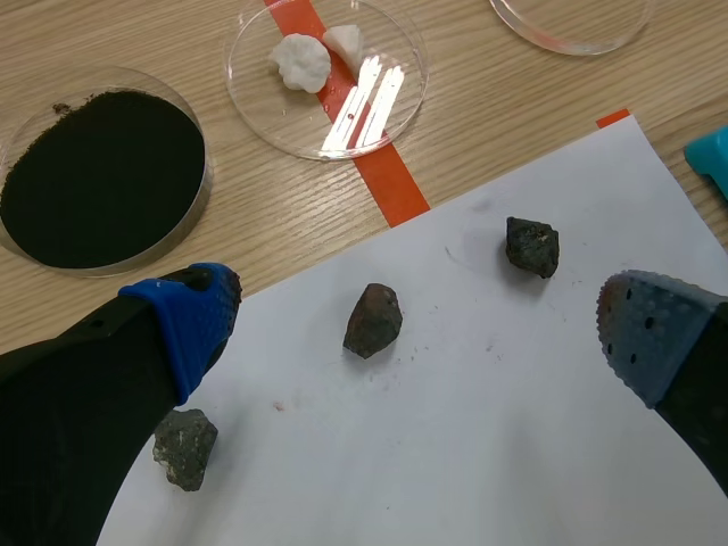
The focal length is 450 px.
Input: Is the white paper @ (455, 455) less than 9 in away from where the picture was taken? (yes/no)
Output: Yes
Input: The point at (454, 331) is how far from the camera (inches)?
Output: Somewhere near 7.2 in.
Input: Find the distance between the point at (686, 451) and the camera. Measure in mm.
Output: The camera is 180 mm from the point at (686, 451).
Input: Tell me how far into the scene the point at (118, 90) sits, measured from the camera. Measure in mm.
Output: 193 mm, roughly.
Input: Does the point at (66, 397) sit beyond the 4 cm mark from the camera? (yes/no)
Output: Yes
